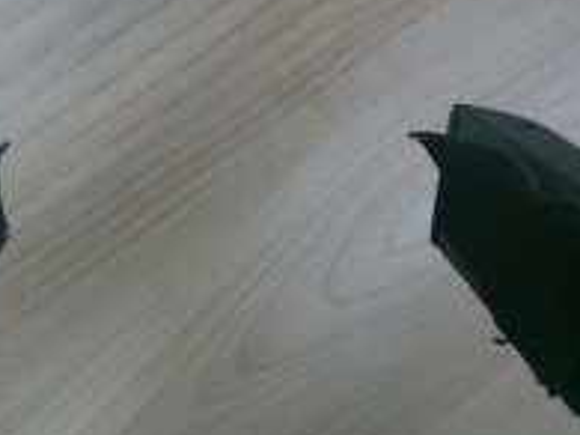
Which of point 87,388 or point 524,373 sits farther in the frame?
point 524,373

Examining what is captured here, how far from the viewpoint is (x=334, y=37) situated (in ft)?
0.600

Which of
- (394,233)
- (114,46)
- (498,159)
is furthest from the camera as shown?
(394,233)

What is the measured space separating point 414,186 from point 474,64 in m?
0.039

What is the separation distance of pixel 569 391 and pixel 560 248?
0.018m

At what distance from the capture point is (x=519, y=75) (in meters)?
0.196

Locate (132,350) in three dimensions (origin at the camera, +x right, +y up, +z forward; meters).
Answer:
(-0.044, -0.037, 0.178)

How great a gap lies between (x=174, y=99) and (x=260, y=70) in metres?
0.025

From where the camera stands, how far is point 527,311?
0.307 feet

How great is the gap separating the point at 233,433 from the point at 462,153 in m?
0.117

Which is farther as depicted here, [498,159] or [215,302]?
[215,302]

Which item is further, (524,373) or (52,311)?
(524,373)

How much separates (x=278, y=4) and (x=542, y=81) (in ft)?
0.262

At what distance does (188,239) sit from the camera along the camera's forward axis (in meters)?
0.179

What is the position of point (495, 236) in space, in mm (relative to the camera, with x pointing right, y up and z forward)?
(28, -2, 99)

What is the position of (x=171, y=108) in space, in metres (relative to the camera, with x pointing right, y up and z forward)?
(-0.033, 0.030, 0.174)

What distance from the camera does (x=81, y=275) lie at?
0.173m

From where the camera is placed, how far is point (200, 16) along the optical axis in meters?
0.174

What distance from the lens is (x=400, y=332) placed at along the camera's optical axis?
0.195 meters

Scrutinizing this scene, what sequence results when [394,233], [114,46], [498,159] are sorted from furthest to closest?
[394,233] > [114,46] > [498,159]

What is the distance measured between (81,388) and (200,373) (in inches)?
1.32

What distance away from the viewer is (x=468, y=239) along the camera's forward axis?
10.6 centimetres

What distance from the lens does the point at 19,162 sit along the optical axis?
167 mm
